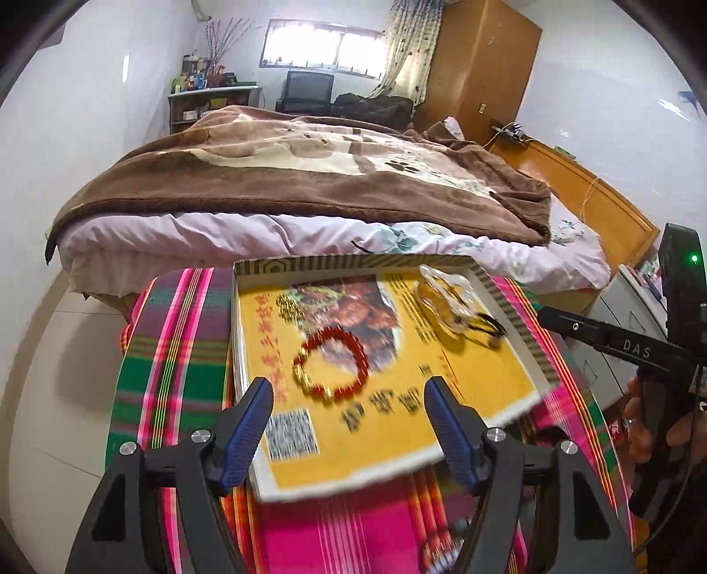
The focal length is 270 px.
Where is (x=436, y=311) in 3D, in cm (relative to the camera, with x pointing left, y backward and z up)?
(-9.9, -30.0, -0.3)

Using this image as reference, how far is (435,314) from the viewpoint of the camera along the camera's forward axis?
30.7 cm

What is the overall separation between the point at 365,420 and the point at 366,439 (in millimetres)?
17

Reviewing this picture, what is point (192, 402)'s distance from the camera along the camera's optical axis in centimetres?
19.2

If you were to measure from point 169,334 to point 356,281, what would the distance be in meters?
0.22

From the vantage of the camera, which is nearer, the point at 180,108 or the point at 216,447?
the point at 216,447

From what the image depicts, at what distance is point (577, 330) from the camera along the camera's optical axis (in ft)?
0.48

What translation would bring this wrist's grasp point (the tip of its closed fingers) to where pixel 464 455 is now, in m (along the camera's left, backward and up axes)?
(-0.037, 0.057, -0.013)

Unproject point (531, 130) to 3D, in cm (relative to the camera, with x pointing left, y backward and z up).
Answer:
(-136.1, -136.5, 134.5)

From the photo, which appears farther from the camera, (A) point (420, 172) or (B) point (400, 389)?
(A) point (420, 172)

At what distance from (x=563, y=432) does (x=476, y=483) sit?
26.6 centimetres

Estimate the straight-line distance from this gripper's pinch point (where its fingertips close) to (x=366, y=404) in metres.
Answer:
0.10

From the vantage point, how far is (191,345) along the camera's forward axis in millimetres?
228

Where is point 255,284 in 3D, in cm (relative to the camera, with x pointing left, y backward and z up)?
(10.6, -29.1, 2.7)

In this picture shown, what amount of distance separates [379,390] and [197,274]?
247 millimetres

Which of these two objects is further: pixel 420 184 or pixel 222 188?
pixel 420 184

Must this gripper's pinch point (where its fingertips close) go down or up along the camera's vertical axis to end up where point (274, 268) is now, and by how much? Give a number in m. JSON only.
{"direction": "up", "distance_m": 0.079}

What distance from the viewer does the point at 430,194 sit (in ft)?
2.58

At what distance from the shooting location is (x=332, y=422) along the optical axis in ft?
0.68

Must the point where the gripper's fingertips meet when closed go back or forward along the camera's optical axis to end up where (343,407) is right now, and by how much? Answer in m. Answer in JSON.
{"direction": "forward", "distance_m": 0.087}

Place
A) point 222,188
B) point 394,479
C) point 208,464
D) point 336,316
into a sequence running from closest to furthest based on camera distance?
1. point 208,464
2. point 394,479
3. point 336,316
4. point 222,188

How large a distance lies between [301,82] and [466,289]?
8.248 feet

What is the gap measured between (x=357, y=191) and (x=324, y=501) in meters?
0.65

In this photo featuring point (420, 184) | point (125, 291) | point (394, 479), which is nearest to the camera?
point (394, 479)

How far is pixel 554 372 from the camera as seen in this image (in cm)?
24.7

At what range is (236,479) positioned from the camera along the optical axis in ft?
0.23

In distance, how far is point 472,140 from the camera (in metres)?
1.64
